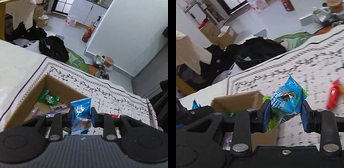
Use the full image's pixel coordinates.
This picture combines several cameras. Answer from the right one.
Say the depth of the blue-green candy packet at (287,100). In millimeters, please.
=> 126 mm, roughly.
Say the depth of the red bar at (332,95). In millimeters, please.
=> 267 mm, roughly.
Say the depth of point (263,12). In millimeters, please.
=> 1997 mm, roughly.
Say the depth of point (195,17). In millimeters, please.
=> 2352 mm, roughly.
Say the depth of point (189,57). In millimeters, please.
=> 1177 mm, roughly.
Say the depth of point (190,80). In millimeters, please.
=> 1532 mm, roughly.
